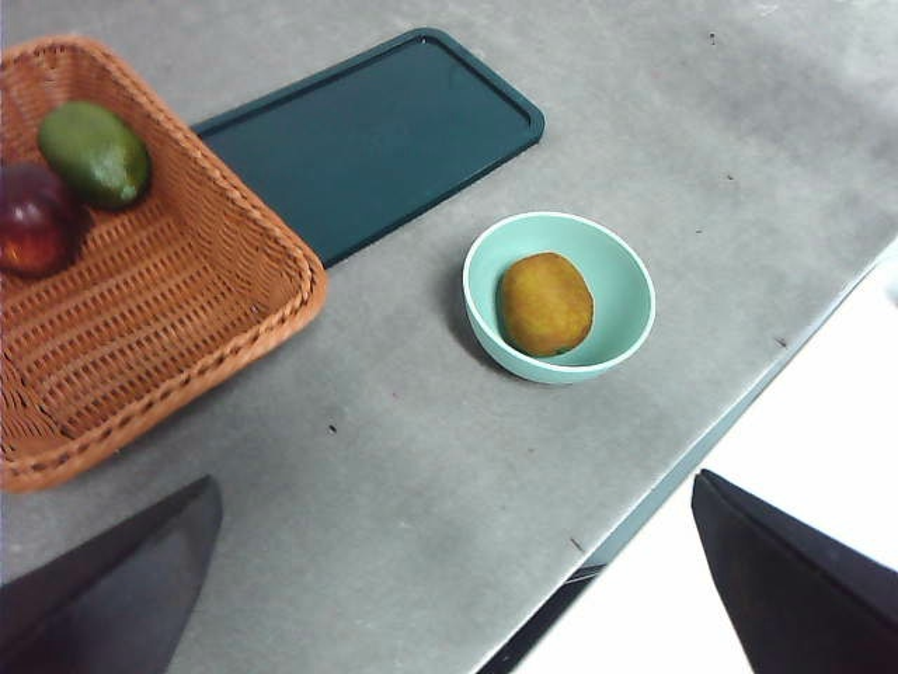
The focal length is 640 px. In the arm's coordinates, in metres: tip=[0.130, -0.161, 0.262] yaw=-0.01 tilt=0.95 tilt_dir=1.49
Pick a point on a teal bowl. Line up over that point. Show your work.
Teal bowl: at (615, 274)
Going straight down, the gripper lands at: (416, 663)
Error right in the picture ≈ 0.123 m
Error up in the picture ≈ 0.227 m
Picture right, in the arm's axes = (cos(yaw), sin(yaw)) = (cos(-0.01), sin(-0.01)) = (1.000, -0.010)
Picture up, in the arm's axes = (-sin(yaw), cos(yaw)) = (0.010, 1.000)
Move = error right * picture right + error up * picture up = 0.123 * (1.000, -0.010) + 0.227 * (0.010, 1.000) = (0.125, 0.226) m
Target = tip + move = (0.130, -0.161) + (0.125, 0.226) = (0.255, 0.065) m
Length of the move = sqrt(0.125^2 + 0.226^2) = 0.258 m
Lined up before the move (within 0.02 m)? 0.258 >= 0.02, so no
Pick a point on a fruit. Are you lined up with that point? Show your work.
Fruit: at (543, 294)
Going straight down, the gripper lands at: (416, 663)
Error right in the picture ≈ 0.071 m
Error up in the picture ≈ 0.201 m
Picture right, in the arm's axes = (cos(yaw), sin(yaw)) = (cos(-0.01), sin(-0.01)) = (1.000, -0.010)
Picture up, in the arm's axes = (-sin(yaw), cos(yaw)) = (0.010, 1.000)
Move = error right * picture right + error up * picture up = 0.071 * (1.000, -0.010) + 0.201 * (0.010, 1.000) = (0.073, 0.200) m
Target = tip + move = (0.130, -0.161) + (0.073, 0.200) = (0.203, 0.039) m
Length of the move = sqrt(0.073^2 + 0.200^2) = 0.213 m
Lined up (within 0.02 m)? 0.213 >= 0.02, so no
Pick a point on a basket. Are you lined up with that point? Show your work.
Basket: at (191, 281)
Going straight down, the gripper lands at: (416, 663)
Error right in the picture ≈ -0.152 m
Error up in the picture ≈ 0.216 m
Picture right, in the arm's axes = (cos(yaw), sin(yaw)) = (cos(-0.01), sin(-0.01)) = (1.000, -0.010)
Picture up, in the arm's axes = (-sin(yaw), cos(yaw)) = (0.010, 1.000)
Move = error right * picture right + error up * picture up = -0.152 * (1.000, -0.010) + 0.216 * (0.010, 1.000) = (-0.150, 0.218) m
Target = tip + move = (0.130, -0.161) + (-0.150, 0.218) = (-0.020, 0.057) m
Length of the move = sqrt((-0.150)^2 + 0.218^2) = 0.265 m
Lined up (within 0.02 m)? 0.265 >= 0.02, so no
